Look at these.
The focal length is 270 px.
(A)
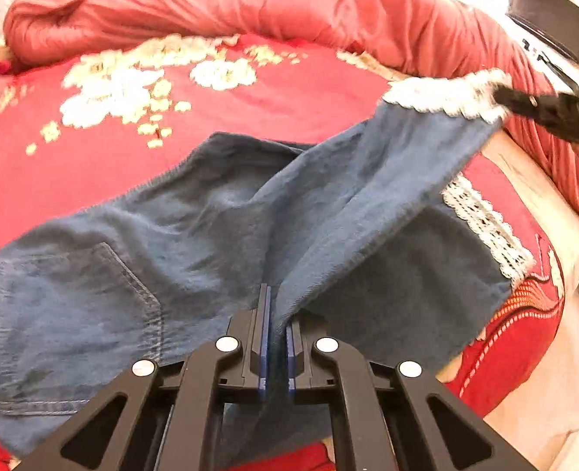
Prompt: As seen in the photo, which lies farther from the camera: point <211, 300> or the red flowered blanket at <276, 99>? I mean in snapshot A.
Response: The red flowered blanket at <276, 99>

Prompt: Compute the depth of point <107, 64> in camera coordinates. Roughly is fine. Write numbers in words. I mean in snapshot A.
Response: Thirty-three centimetres

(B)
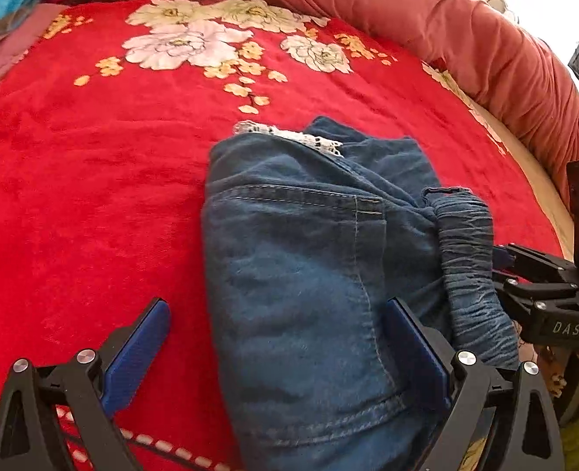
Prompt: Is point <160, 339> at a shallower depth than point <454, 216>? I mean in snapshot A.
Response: Yes

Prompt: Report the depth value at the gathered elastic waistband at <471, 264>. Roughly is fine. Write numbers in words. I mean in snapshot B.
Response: Ten centimetres

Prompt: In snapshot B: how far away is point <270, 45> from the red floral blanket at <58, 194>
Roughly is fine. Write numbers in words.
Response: Thirty centimetres

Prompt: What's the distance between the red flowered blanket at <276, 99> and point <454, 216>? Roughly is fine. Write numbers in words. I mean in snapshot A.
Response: Twenty-six centimetres

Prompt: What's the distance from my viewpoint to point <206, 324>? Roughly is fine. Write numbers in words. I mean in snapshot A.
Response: Thirteen centimetres

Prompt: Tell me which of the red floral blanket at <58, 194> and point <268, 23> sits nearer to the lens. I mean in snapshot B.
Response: The red floral blanket at <58, 194>

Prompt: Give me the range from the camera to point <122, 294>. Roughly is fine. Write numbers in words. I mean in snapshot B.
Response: Eleven centimetres

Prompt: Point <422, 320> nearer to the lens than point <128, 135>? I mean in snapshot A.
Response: Yes

